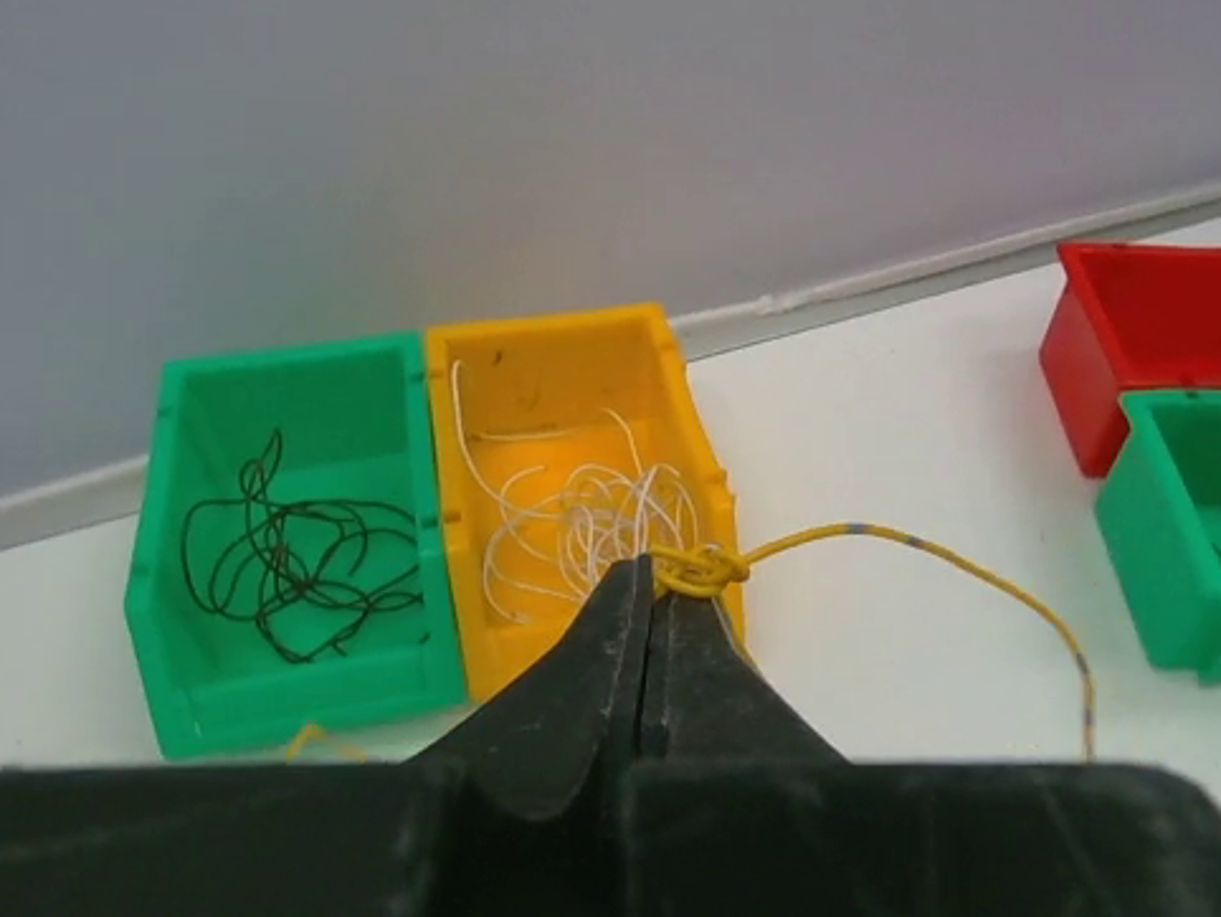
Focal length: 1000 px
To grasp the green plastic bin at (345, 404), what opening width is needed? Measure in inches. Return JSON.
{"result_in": 4.6}
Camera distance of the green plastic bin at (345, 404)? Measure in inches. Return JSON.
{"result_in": 19.4}
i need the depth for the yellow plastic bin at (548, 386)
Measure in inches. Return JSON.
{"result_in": 20.4}
